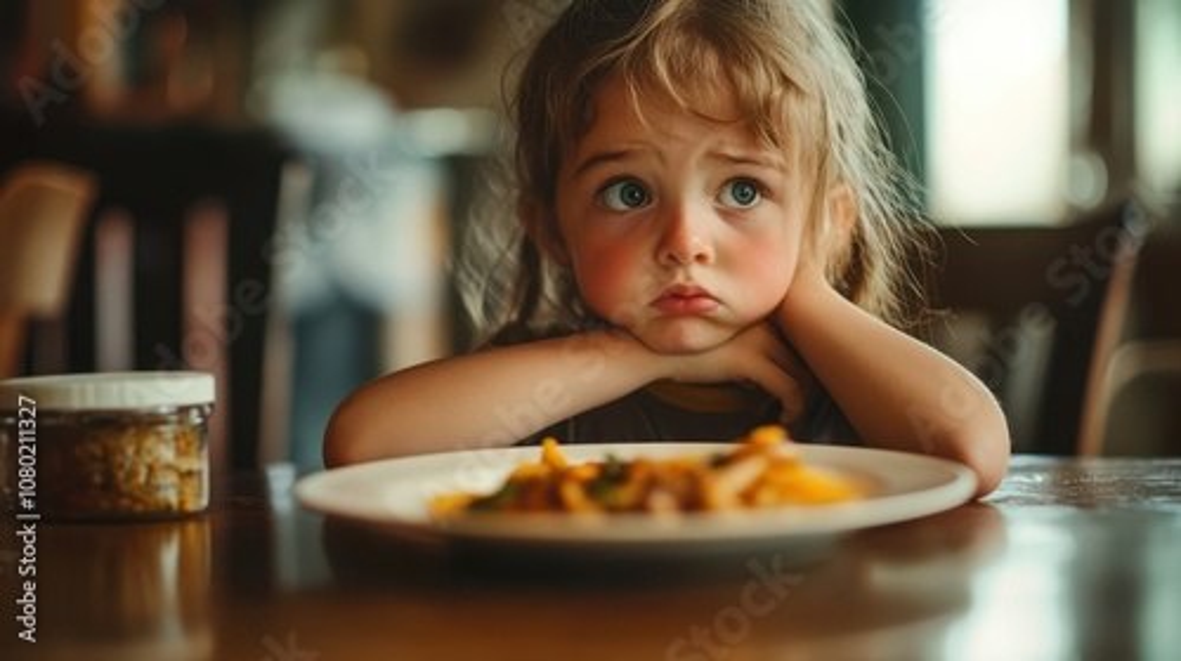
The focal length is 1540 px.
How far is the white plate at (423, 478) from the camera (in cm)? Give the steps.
Opposite edges: (294, 495), (970, 495)
Physical size ≈ 28.0 cm
Size in the image = 970 - 294 = 676 px
Distance = focal length · physical size / size in the image = 1540 · 28.0 / 676 = 63.8 cm
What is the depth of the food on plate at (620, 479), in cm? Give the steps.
Opposite edges: (429, 501), (850, 477)
Physical size ≈ 17.0 cm
Size in the image = √((850 - 429)² + (501 - 477)²) = 422 px
Distance = focal length · physical size / size in the image = 1540 · 17.0 / 422 = 62.0 cm
